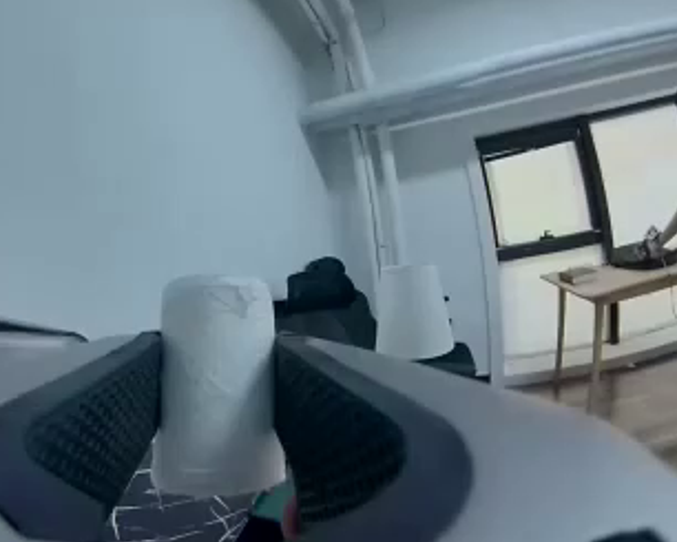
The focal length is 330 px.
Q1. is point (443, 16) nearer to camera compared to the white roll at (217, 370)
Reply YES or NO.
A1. NO

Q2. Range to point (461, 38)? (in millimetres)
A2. Point (461, 38) sits about 2087 millimetres away.

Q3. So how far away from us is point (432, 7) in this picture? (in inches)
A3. 82.2 inches or so.

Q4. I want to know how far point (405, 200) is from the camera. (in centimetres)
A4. Approximately 252.4 centimetres.

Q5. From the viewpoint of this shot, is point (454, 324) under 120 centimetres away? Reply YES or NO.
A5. NO

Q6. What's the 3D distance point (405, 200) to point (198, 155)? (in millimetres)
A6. 1785 millimetres or so.

